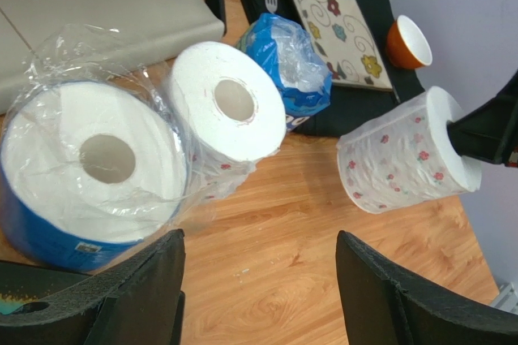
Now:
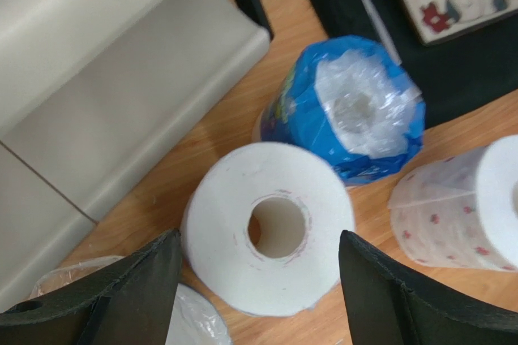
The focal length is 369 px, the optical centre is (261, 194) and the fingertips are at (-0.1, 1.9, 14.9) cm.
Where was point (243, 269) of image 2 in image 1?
[209, 114]
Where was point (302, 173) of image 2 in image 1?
[255, 76]
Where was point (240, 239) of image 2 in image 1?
[208, 94]
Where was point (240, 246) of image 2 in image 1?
[208, 98]
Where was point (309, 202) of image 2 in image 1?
[258, 95]
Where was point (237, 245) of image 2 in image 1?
[206, 97]
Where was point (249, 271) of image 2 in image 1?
[213, 118]
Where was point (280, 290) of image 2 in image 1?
[232, 140]
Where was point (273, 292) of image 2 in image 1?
[228, 138]
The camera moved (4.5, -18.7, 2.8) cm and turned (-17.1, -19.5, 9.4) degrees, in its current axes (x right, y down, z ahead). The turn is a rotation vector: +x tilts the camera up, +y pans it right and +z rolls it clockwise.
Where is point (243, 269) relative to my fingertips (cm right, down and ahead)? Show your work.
Same point in image 1: (209, 114)
Lens distortion: small
Without the rotation = (209, 114) rotated by (17.1, 19.5, -9.4) degrees = (314, -14)
Parallax in y = -14 − 269 = -283 px
Pixels from centre = -14 − 194 = -208 px
Depth = (focal length × move down − pixels from centre × move ahead) ÷ parallax = (369 × (-18.7) − (-208) × 2.8) ÷ (-283) = (-6900.3 − (-582.4)) ÷ (-283) = -6317.9 ÷ (-283) = 22.3 cm
Right of the camera = (x − centre x) × depth ÷ focal length = (243 − 261) × 22.3 ÷ 369 = -1.1 cm
Down from the camera = (y − centre y) × depth ÷ focal length = (269 − 194) × 22.3 ÷ 369 = 4.5 cm
From the fingertips = (right, down, depth) − fingertips = (-1.1, 4.5, 22.3) − (-0.1, 1.9, 14.9) = (-1.0, 2.6, 7.4) cm
Between the fingers? no
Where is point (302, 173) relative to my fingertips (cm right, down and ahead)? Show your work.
Same point in image 1: (255, 76)
Lens distortion: small
Without the rotation = (255, 76) rotated by (17.1, 19.5, -9.4) degrees = (361, -82)
Parallax in y = -82 − 173 = -255 px
Pixels from centre = -82 − 194 = -276 px
Depth = (focal length × move down − pixels from centre × move ahead) ÷ parallax = (369 × (-18.7) − (-276) × 2.8) ÷ (-255) = (-6900.3 − (-772.8)) ÷ (-255) = -6127.5 ÷ (-255) = 24.0 cm
Right of the camera = (x − centre x) × depth ÷ focal length = (302 − 261) × 24.0 ÷ 369 = 2.7 cm
Down from the camera = (y − centre y) × depth ÷ focal length = (173 − 194) × 24.0 ÷ 369 = -1.4 cm
From the fingertips = (right, down, depth) − fingertips = (2.7, -1.4, 24.0) − (-0.1, 1.9, 14.9) = (2.8, -3.3, 9.1) cm
Between the fingers? no
